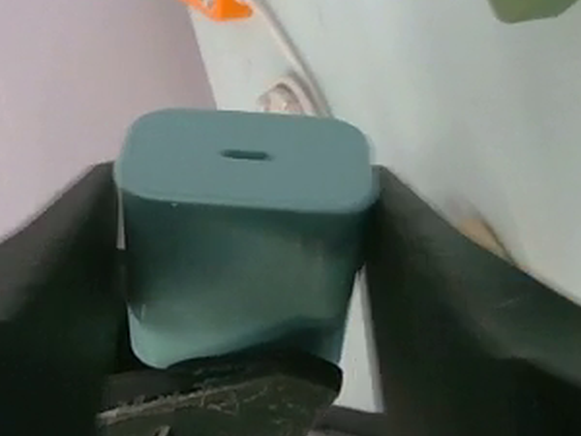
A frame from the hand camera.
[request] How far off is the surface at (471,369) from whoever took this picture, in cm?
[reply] Somewhere near 7.9 cm.
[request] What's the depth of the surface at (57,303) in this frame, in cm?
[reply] Maybe 9.9 cm.
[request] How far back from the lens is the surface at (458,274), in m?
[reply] Close to 0.096 m.
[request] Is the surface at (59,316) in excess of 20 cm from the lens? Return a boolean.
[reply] false
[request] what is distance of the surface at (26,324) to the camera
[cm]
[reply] Roughly 8.8 cm from the viewpoint.
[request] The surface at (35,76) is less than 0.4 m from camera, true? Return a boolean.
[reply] false
